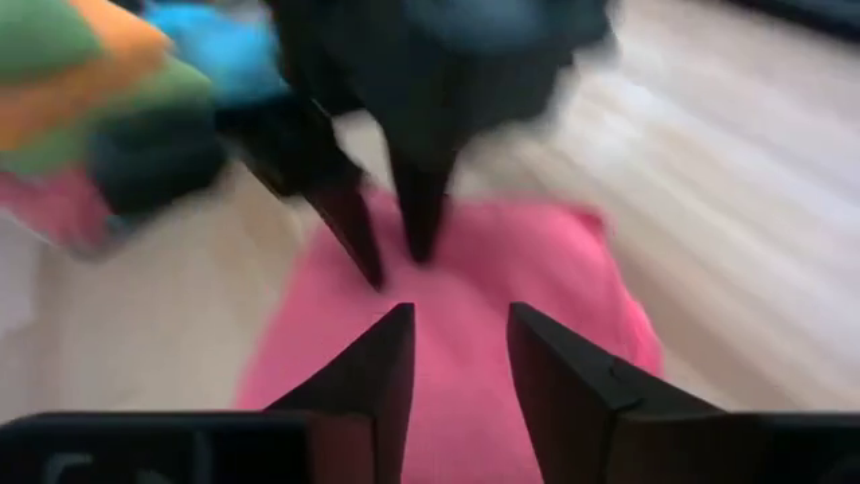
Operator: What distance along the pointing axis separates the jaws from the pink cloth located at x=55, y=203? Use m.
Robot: 0.120 m
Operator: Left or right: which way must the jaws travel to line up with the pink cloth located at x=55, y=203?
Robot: left
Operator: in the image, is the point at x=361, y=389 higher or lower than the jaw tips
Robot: lower
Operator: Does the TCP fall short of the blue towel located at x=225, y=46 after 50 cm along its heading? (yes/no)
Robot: no
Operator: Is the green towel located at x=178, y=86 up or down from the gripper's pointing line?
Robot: up
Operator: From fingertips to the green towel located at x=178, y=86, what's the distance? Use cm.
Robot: 23.2 cm
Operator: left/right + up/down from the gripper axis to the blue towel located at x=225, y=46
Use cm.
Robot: left: 13.9 cm, up: 7.7 cm
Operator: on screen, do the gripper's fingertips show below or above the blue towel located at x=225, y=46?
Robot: below
